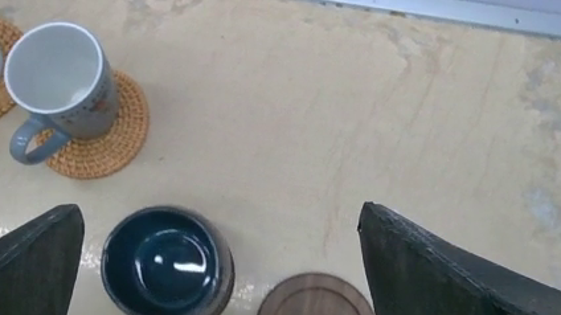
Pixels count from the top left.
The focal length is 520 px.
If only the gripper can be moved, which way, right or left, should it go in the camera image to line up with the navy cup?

left

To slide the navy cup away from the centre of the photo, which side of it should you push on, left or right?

right

